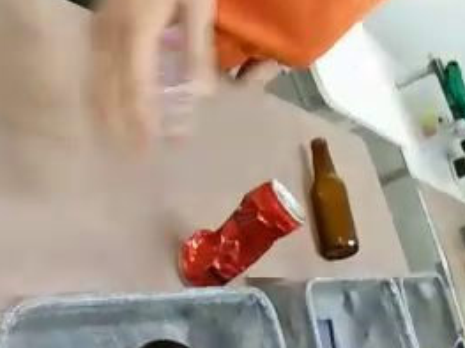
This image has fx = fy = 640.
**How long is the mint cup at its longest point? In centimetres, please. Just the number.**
not in view

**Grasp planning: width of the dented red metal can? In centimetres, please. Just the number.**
4.7

